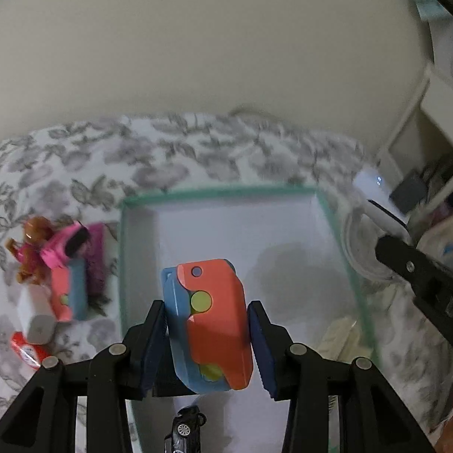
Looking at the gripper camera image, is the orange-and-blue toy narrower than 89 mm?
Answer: yes
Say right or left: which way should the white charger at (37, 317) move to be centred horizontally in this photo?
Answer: right
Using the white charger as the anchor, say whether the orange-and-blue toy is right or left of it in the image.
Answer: right
